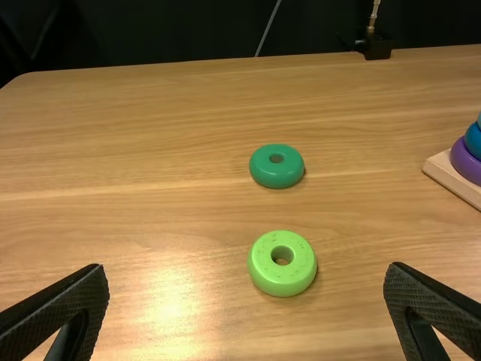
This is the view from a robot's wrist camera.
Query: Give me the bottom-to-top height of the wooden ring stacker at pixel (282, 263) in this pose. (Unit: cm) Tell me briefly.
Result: It's 2.0 centimeters tall.
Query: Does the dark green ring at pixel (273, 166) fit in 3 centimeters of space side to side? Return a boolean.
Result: false
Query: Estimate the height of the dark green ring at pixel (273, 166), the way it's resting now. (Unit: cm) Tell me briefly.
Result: It stands 2.0 centimeters high.
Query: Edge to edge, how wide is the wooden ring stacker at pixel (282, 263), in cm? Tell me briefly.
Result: Best guess: 5.1 centimeters.
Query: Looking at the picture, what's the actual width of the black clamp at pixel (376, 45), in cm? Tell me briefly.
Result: About 6.6 centimeters.
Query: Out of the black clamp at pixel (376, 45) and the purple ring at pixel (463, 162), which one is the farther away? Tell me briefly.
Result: the black clamp
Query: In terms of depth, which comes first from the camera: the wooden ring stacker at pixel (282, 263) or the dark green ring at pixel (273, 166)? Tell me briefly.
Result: It's the wooden ring stacker.
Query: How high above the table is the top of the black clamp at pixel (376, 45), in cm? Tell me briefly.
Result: Its top is 3.4 centimeters up.
